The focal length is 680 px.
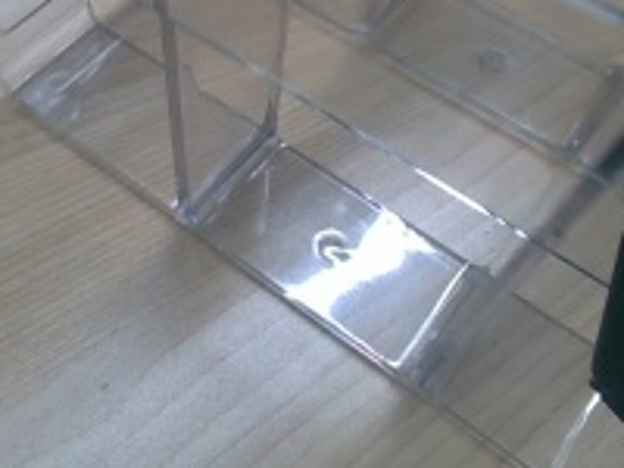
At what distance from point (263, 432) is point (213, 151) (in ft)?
0.29

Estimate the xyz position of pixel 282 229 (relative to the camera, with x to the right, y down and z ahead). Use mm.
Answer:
(-9, -1, 203)

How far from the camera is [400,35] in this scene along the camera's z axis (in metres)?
0.25

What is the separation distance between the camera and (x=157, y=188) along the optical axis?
205mm

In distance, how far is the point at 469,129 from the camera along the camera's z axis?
23.1cm

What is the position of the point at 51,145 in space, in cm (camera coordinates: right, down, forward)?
(-8.3, -2.8, 20.8)

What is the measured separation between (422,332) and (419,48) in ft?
0.35

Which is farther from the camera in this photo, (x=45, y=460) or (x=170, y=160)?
(x=170, y=160)

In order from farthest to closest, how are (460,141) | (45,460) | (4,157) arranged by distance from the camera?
1. (460,141)
2. (4,157)
3. (45,460)

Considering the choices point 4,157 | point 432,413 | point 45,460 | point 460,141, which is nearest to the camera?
point 45,460

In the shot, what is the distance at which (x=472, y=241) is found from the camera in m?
0.21

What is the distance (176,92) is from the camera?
0.22 m

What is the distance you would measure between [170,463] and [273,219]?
0.08 m

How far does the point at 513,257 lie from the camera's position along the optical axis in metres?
0.21

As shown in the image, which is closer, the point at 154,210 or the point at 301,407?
the point at 301,407

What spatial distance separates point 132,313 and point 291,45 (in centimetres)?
11.4

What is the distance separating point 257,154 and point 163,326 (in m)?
0.07

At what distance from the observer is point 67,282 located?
0.19 metres

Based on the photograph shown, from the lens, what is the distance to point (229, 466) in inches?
6.58

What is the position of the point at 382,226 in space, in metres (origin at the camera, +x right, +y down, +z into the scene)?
(0.020, -0.002, 0.208)

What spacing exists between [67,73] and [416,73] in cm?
12.0

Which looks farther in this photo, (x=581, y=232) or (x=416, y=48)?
(x=416, y=48)

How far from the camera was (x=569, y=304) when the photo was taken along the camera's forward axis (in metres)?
0.20
